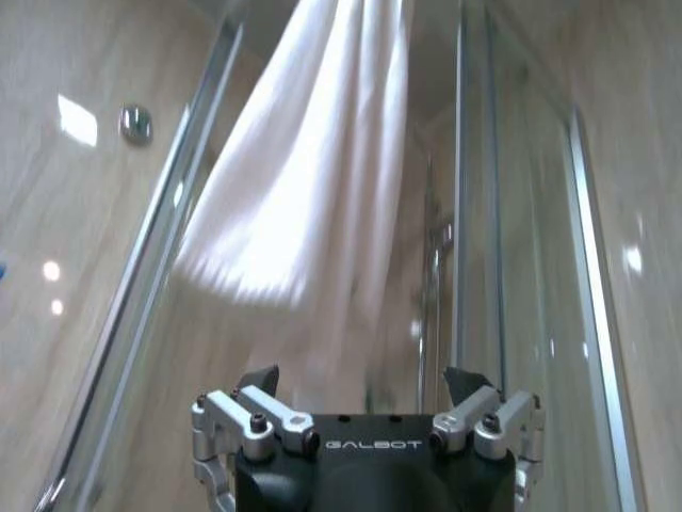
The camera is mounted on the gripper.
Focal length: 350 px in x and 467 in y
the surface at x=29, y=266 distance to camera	82.9 centimeters.
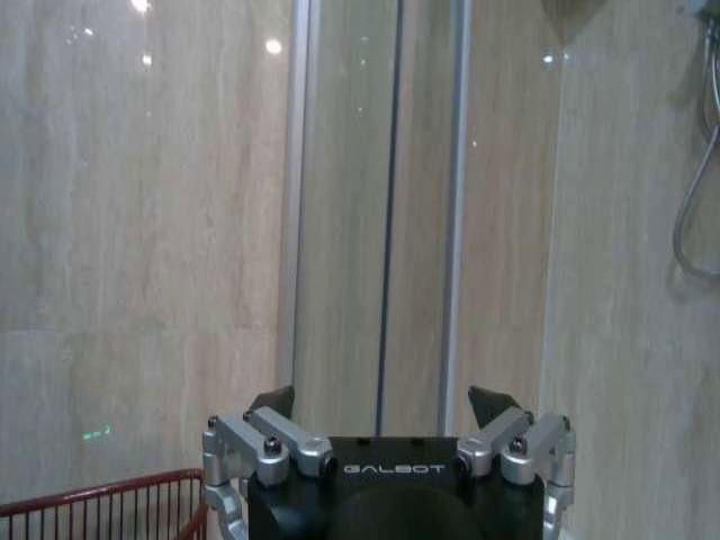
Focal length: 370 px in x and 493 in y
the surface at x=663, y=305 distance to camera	86.9 centimeters.
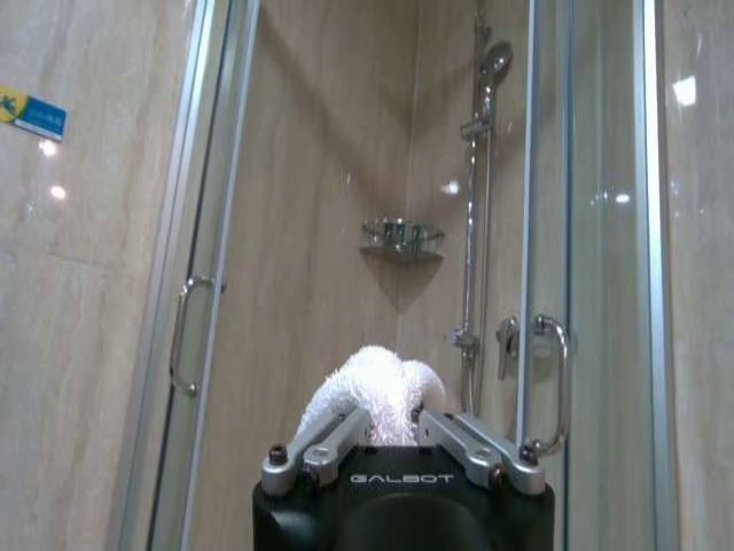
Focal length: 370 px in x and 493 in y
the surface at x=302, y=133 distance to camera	127.5 centimeters.
